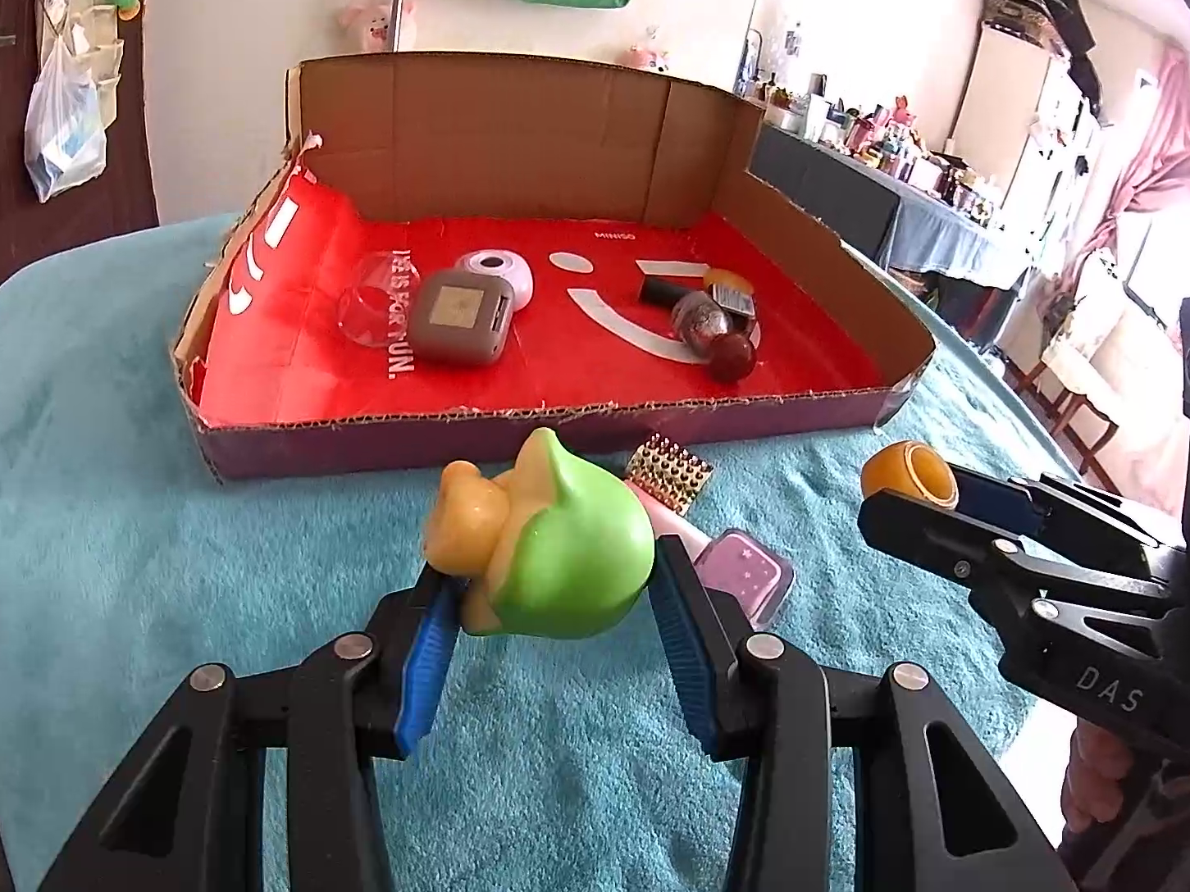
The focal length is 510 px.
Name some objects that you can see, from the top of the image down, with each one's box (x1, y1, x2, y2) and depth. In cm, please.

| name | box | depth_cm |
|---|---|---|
| red cardboard box | [173, 52, 933, 478] | 38.3 |
| pink round object | [458, 249, 534, 312] | 27.7 |
| brown plastic case | [408, 269, 514, 366] | 23.7 |
| dark red ball | [708, 332, 756, 384] | 26.1 |
| gold studded object | [626, 434, 714, 516] | 19.3 |
| pink glitter case | [695, 529, 794, 629] | 16.8 |

